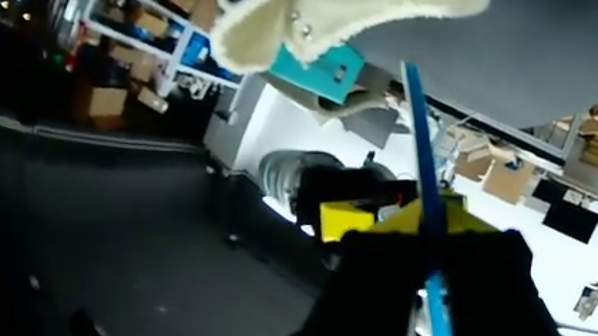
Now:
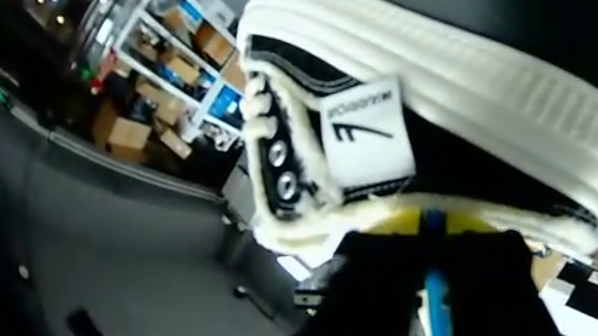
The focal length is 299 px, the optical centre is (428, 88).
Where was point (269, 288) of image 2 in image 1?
[260, 229]
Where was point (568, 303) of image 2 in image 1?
[545, 222]
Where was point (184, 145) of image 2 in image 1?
[161, 100]
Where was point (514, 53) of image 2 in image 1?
out of view
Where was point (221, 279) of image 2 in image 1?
[212, 232]
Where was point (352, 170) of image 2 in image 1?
out of view
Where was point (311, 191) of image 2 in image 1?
out of view
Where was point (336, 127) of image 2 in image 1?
out of view
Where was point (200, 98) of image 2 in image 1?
[171, 50]
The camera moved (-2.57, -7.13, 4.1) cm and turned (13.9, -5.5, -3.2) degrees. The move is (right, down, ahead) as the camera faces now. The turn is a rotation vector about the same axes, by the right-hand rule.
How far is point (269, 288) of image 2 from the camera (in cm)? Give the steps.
Match in image 1: (260, 229)
Lens distortion: too large to triangulate
Depth by eye ~ 292.1 cm
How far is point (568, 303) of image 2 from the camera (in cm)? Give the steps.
Match in image 1: (545, 222)
Lens distortion: too large to triangulate
Depth by eye ~ 218.0 cm
